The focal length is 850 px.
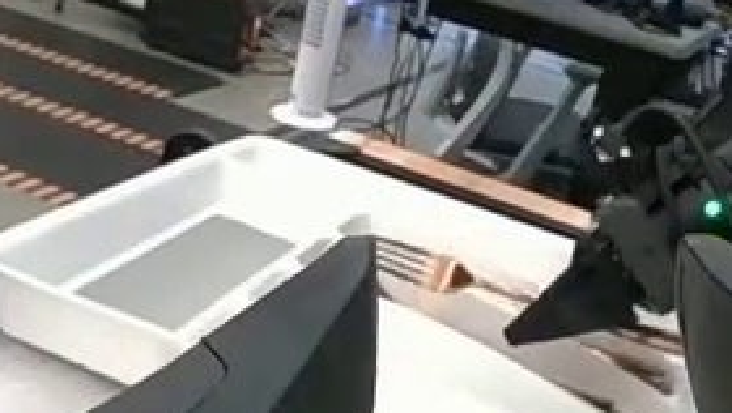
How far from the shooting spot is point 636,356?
1.814ft

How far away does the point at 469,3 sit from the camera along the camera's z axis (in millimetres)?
1272

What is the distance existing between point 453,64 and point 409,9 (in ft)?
2.758

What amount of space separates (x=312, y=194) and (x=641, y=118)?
0.283m

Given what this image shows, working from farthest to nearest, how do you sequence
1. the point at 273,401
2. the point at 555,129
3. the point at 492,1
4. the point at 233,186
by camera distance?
the point at 555,129 > the point at 492,1 > the point at 233,186 > the point at 273,401

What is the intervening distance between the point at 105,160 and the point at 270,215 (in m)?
2.331

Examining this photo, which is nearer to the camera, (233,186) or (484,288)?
(484,288)

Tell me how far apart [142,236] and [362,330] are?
52.2 cm

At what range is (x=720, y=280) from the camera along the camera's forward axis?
0.089m

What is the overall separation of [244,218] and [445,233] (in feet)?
0.507

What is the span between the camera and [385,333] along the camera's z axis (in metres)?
0.512

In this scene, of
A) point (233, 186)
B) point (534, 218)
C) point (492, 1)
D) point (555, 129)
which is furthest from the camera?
point (555, 129)

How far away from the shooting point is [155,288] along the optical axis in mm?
551

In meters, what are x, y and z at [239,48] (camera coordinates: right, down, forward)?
(-0.585, -0.746, 4.014)

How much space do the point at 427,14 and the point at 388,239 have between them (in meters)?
0.789

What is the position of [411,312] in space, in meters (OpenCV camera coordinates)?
(0.029, 0.063, 0.519)

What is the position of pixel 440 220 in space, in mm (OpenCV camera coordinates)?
(59, 10, 653)

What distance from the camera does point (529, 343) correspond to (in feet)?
1.612

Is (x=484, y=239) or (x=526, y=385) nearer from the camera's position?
(x=526, y=385)

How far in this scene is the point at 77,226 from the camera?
1.733 feet

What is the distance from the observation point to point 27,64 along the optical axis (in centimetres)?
357.5

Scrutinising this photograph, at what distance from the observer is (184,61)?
4.031 m

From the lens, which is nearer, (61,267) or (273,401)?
(273,401)
